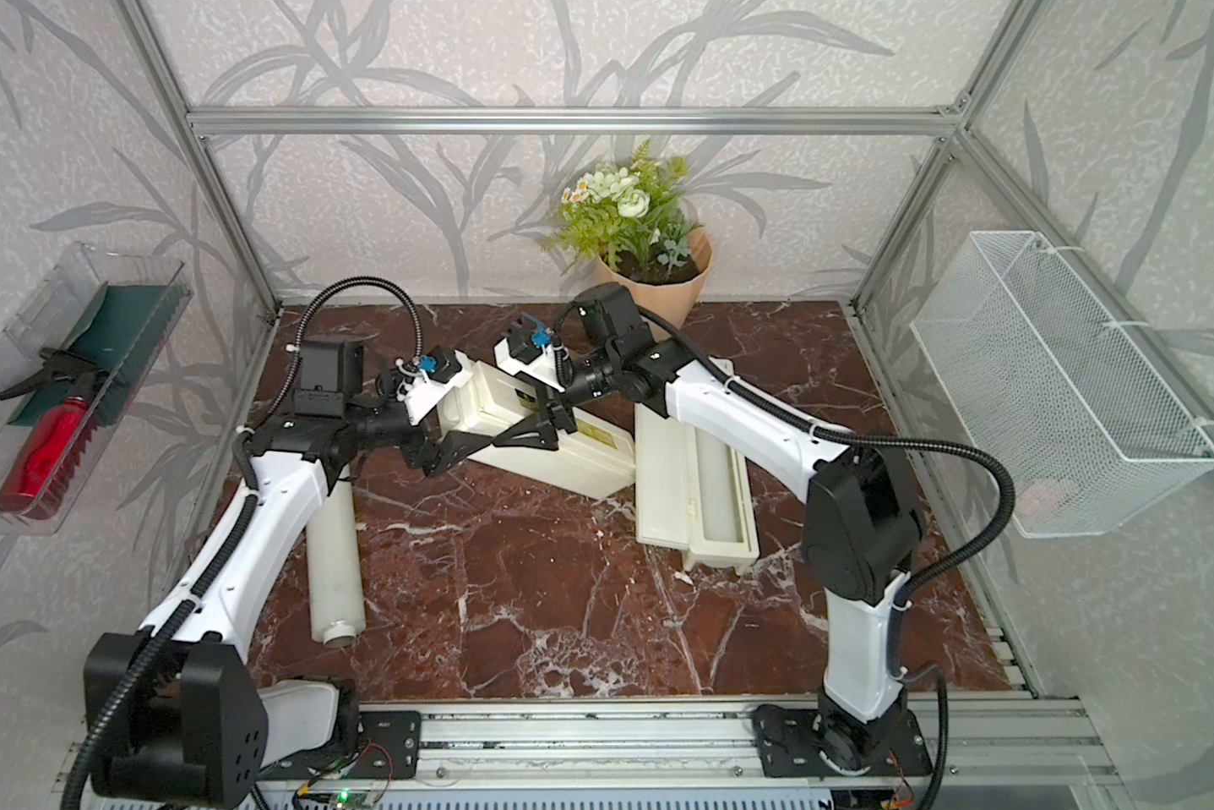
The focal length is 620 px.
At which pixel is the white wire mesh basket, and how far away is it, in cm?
(1039, 427), 87.0 cm
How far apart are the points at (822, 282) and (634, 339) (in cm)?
71.6
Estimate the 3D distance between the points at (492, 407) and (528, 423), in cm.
4.9
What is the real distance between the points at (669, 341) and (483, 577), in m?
0.45
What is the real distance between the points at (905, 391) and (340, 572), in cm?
102.2
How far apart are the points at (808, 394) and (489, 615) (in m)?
0.66
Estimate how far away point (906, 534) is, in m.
0.53
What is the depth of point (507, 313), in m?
1.22
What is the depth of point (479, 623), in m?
0.85
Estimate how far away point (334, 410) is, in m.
0.63
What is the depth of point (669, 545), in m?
0.83
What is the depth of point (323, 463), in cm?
56.2
